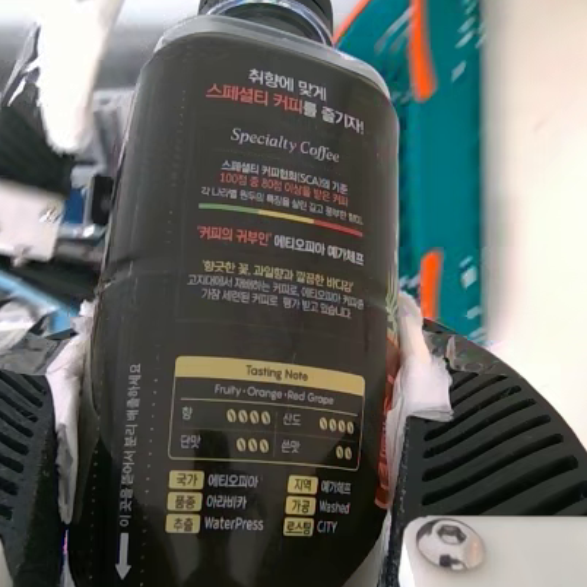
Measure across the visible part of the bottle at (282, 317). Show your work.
True span ≈ 5.1 cm
Edge pixels: (97, 300), (391, 328)
Span in the image = √((391 - 97)² + (328 - 300)²) = 295 px
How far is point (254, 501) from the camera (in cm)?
8.7
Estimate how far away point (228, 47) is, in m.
0.100
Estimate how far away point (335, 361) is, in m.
0.095
